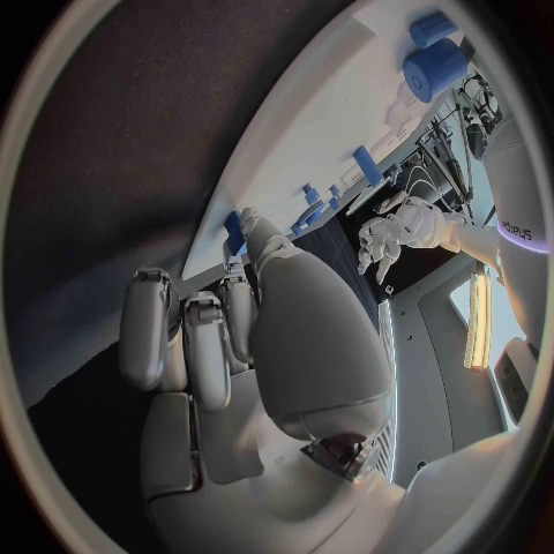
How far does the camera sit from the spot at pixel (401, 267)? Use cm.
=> 230.6
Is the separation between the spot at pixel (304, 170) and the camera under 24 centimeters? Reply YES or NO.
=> YES
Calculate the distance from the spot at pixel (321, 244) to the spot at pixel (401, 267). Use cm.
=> 203.3
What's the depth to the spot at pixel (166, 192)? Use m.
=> 0.075
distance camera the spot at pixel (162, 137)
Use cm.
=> 4.8
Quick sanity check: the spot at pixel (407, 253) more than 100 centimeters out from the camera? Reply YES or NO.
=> YES
